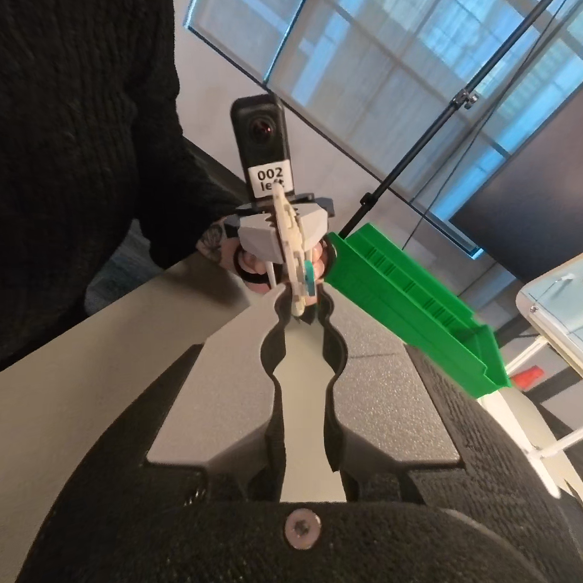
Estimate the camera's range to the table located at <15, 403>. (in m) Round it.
About 0.17 metres
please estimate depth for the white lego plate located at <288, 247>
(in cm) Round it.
About 14 centimetres
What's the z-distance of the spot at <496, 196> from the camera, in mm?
About 1243 millimetres
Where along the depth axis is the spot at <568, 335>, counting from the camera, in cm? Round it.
About 45 centimetres
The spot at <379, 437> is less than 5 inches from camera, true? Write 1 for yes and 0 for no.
1
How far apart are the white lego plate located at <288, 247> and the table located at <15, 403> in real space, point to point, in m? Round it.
About 0.17 metres
